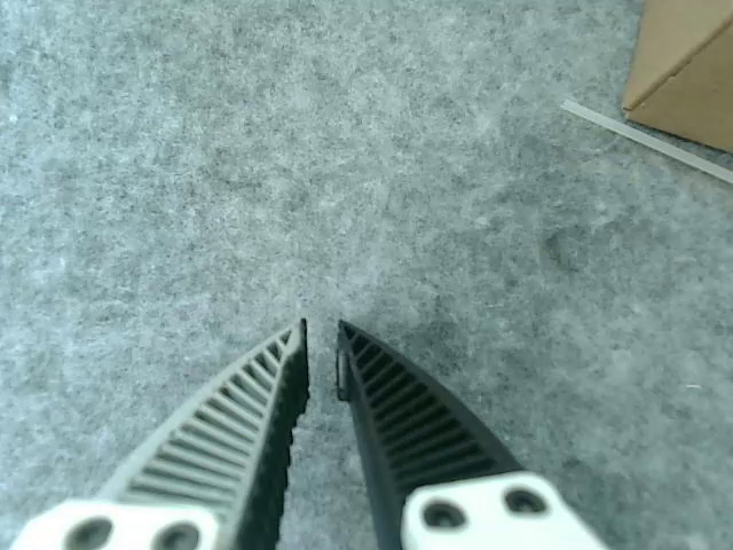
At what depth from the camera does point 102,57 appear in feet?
0.498

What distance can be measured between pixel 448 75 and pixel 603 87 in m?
0.048

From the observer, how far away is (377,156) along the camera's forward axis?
0.492 feet

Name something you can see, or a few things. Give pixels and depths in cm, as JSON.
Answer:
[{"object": "dip tube", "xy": [643, 135], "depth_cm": 15.6}]

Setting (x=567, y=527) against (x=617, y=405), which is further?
(x=617, y=405)

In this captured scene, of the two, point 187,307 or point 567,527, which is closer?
point 567,527

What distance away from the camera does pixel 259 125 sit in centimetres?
15.0

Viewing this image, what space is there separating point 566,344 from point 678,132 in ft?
0.239

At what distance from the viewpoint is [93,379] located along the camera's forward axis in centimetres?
13.6

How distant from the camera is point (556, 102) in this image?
0.156 meters

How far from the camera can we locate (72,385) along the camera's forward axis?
0.135 metres

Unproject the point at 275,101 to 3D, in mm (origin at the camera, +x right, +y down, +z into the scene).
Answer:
(-26, -53, 152)

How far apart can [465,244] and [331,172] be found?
0.044m

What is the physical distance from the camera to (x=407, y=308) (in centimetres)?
14.2

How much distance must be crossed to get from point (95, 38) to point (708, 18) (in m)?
0.165

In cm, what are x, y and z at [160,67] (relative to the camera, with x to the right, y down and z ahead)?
(-6.0, -6.3, 15.2)

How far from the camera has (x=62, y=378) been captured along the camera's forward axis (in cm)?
13.5

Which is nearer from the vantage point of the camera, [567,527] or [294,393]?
[567,527]
